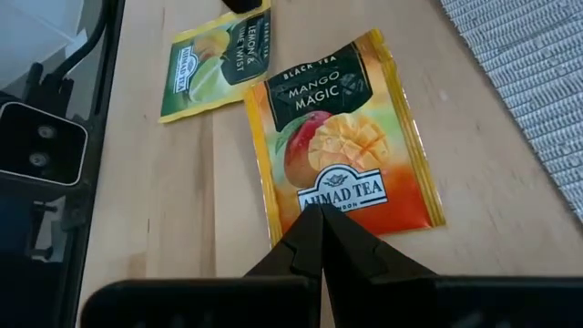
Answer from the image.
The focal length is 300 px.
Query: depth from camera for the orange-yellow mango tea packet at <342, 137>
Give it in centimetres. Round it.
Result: 9
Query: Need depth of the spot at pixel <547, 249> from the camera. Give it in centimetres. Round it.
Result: 7
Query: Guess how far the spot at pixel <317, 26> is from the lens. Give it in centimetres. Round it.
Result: 12
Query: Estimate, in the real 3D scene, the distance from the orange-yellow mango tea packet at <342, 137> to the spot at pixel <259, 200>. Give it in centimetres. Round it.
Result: 4
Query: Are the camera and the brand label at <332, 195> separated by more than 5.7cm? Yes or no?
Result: yes
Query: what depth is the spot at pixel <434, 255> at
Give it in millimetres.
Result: 79
